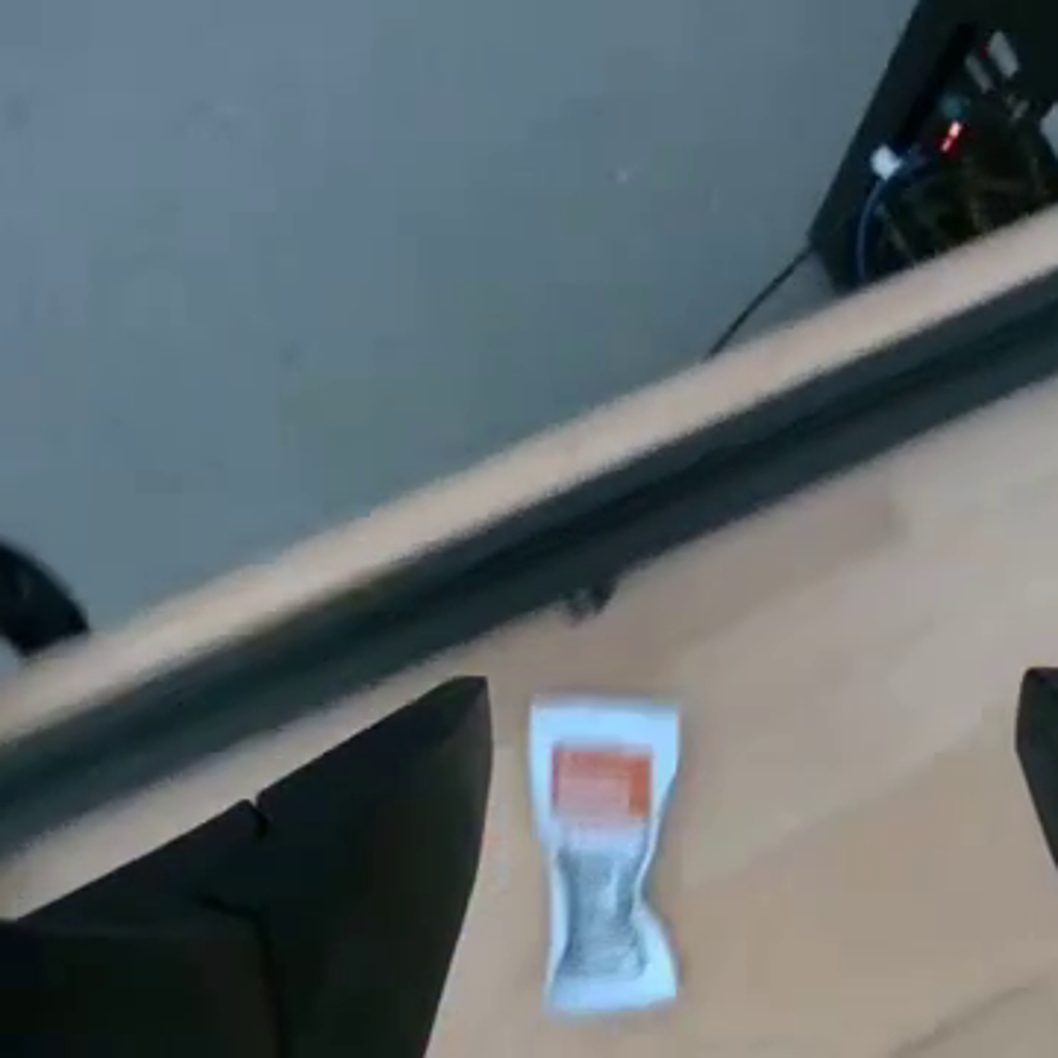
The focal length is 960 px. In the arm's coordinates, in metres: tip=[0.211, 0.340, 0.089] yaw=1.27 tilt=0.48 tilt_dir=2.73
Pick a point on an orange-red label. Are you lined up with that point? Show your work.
Orange-red label: pixel (603, 774)
Going straight down, the gripper lands at: (685, 683)
Offset right in the image ≈ -0.017 m
Offset up in the image ≈ -0.019 m
Image right, in the arm's axes = (cos(yaw), sin(yaw)) = (cos(1.27), sin(1.27)) = (0.296, 0.955)
Image up, in the arm's axes = (-sin(yaw), cos(yaw)) = (-0.955, 0.296)
Move = offset right × image right + offset up × image up = -0.017 × (0.296, 0.955) + (-0.019) × (-0.955, 0.296) = (0.013, -0.022) m
Goal = tip + move = (0.211, 0.340) + (0.013, -0.022) = (0.224, 0.318) m
Length of the move = √(0.013² + (-0.022)²) = 0.026 m
Lined up (within 0.02 m)? 0.026 ≥ 0.02, so no
